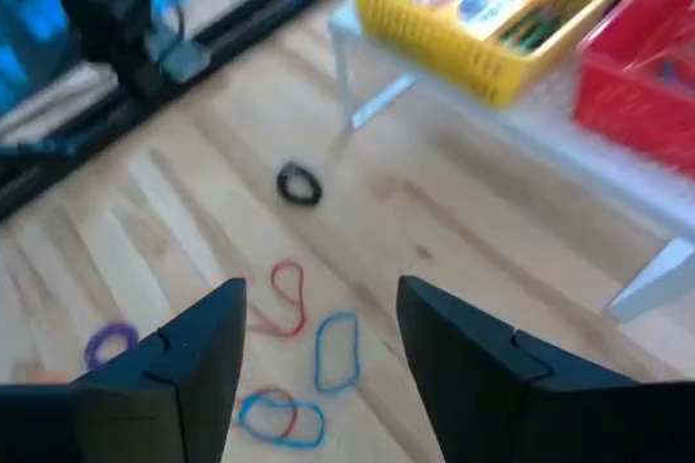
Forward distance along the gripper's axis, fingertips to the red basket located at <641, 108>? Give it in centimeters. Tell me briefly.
12.5 centimeters.
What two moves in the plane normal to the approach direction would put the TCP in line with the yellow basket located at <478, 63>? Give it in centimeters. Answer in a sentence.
Correction is 10.1 centimeters to the right and 6.1 centimeters up.
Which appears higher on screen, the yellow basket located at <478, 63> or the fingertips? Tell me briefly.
In the shot, the yellow basket located at <478, 63> appears higher than the fingertips.
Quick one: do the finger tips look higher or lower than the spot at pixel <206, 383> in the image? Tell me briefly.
The finger tips are higher in the image.
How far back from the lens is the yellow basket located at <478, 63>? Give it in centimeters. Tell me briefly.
Maybe 24.9 centimeters.
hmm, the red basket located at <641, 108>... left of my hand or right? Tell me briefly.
Right, judging by the image.
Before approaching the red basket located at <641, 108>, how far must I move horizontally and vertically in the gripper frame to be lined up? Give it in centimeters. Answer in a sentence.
The alignment correction needed for the red basket located at <641, 108> in the tool frame is 16.8 centimeters to the right and 3.9 centimeters up.
